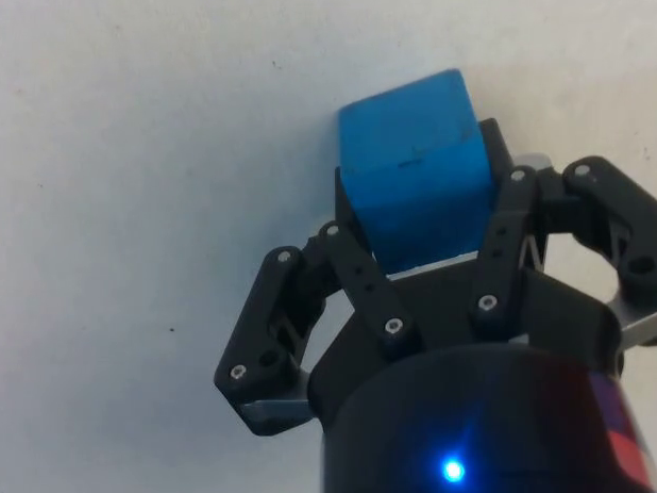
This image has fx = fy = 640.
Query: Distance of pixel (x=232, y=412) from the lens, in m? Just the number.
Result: 0.385
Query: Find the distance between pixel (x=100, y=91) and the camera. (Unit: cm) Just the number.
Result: 25.0
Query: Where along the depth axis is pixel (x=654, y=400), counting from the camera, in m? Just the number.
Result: 0.397
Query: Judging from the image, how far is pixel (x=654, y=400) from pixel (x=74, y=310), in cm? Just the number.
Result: 33.9
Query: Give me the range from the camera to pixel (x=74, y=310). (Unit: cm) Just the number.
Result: 32.5
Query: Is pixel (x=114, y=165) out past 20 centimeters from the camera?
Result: yes
